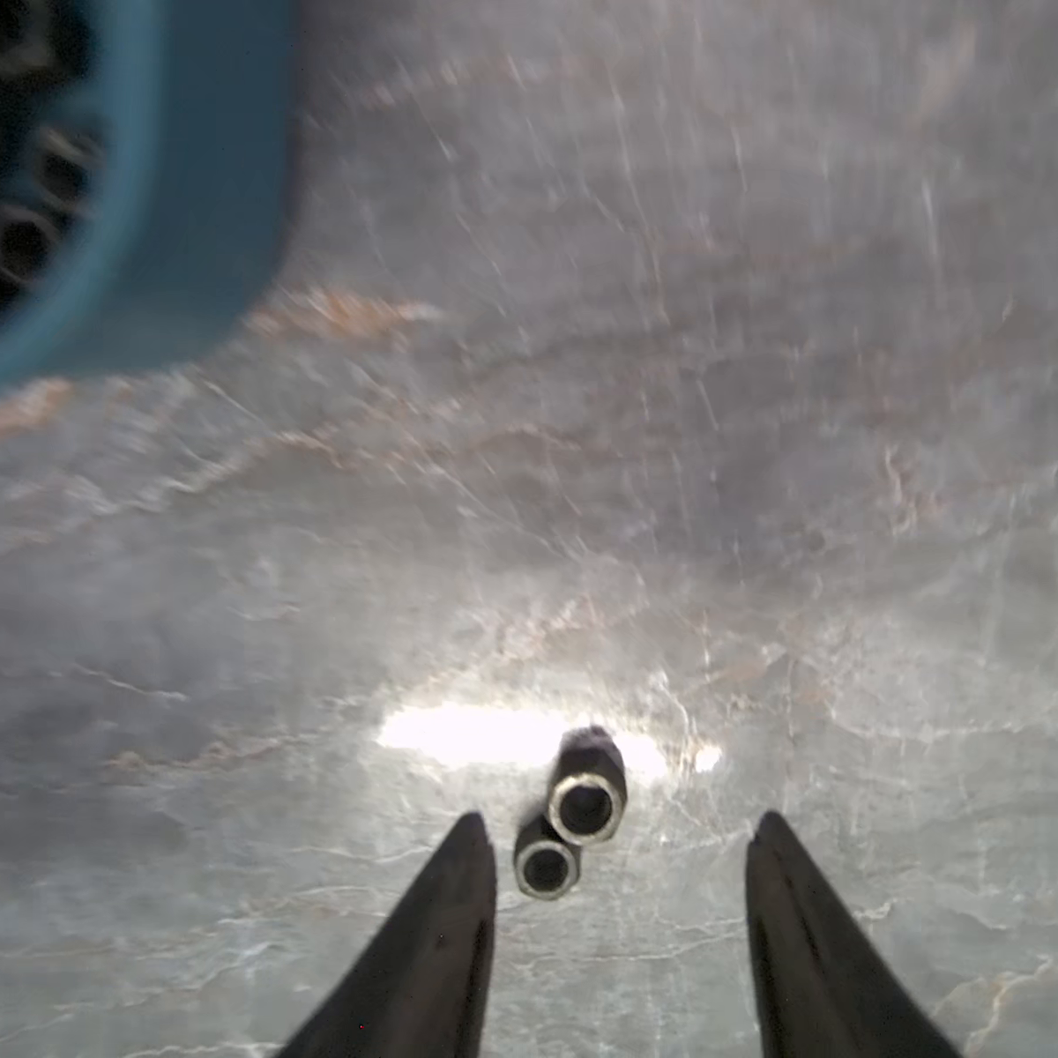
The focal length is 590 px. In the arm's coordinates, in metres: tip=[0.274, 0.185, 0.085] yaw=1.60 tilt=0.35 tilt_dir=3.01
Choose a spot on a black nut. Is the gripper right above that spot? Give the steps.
Black nut: at (590, 784)
Going straight down, the gripper lands at: (599, 677)
Offset right in the picture: about -0.002 m
Offset up in the picture: about -0.027 m
Picture right, in the arm's axes = (cos(yaw), sin(yaw)) = (cos(1.60), sin(1.60)) = (-0.029, 1.000)
Picture up, in the arm's axes = (-sin(yaw), cos(yaw)) = (-1.000, -0.029)
Move = offset right * picture right + offset up * picture up = -0.002 * (-0.029, 1.000) + (-0.027) * (-1.000, -0.029) = (0.027, -0.001) m
Goal = tip + move = (0.274, 0.185) + (0.027, -0.001) = (0.301, 0.184) m
Length of the move = sqrt(0.027^2 + (-0.001)^2) = 0.027 m
Lined up (within 0.02 m)? 0.027 >= 0.02, so no
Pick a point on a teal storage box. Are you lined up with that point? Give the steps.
Teal storage box: at (161, 266)
Going straight down, the gripper lands at: (599, 677)
Offset right in the picture: about -0.077 m
Offset up in the picture: about 0.088 m
Picture right, in the arm's axes = (cos(yaw), sin(yaw)) = (cos(1.60), sin(1.60)) = (-0.029, 1.000)
Picture up, in the arm's axes = (-sin(yaw), cos(yaw)) = (-1.000, -0.029)
Move = offset right * picture right + offset up * picture up = -0.077 * (-0.029, 1.000) + 0.088 * (-1.000, -0.029) = (-0.086, -0.080) m
Goal = tip + move = (0.274, 0.185) + (-0.086, -0.080) = (0.188, 0.105) m
Length of the move = sqrt((-0.086)^2 + (-0.080)^2) = 0.117 m
Lined up (within 0.02 m)? 0.117 >= 0.02, so no
